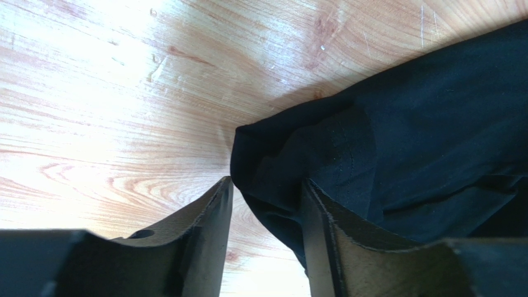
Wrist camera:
fingertips to the black cloth at (407, 144), forward component along the gripper's pointing direction only (cm)? Round it.

4 cm

pointing line of jaws within 4 cm of the black cloth at (407, 144)
(yes/no)

No

